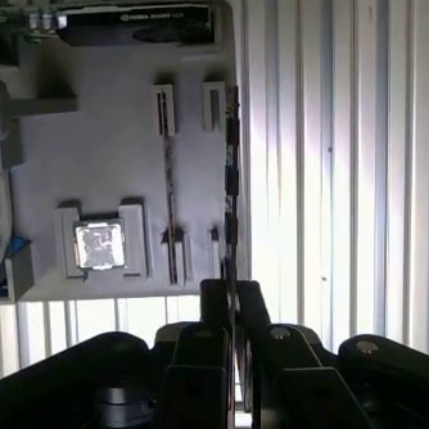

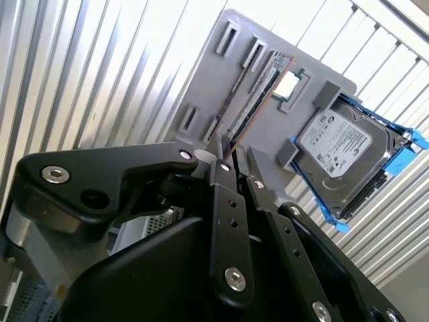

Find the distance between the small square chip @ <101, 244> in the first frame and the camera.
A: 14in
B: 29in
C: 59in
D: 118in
A
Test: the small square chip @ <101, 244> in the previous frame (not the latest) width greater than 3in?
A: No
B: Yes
A
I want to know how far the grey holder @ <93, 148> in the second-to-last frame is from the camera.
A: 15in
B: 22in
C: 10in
A
